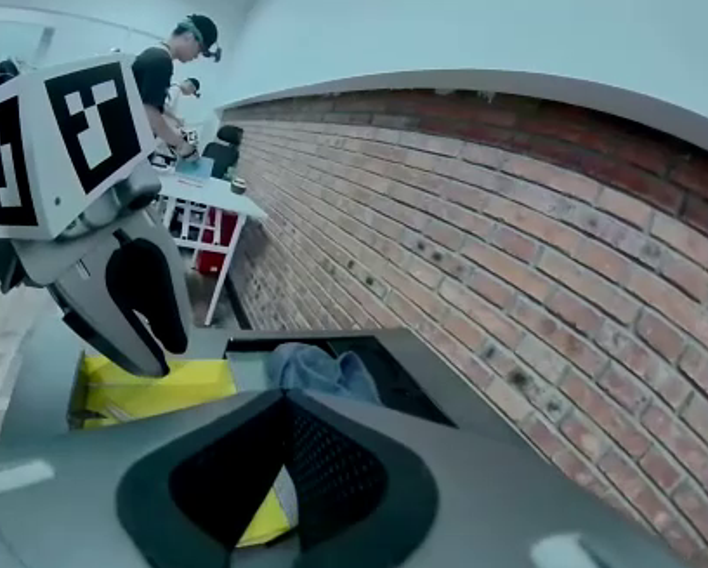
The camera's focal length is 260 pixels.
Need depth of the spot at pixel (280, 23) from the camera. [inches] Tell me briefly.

Depth: 57.4 inches.

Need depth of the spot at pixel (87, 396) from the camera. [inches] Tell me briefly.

Depth: 7.0 inches.

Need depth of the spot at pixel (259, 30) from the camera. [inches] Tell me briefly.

Depth: 72.0 inches.

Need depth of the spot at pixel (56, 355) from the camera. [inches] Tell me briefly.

Depth: 6.0 inches.

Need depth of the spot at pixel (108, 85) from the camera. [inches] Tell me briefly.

Depth: 2.7 inches.

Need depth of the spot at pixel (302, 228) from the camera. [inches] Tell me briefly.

Depth: 48.0 inches.

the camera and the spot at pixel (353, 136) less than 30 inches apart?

nope

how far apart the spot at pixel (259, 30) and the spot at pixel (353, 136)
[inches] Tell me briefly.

roughly 88.2 inches

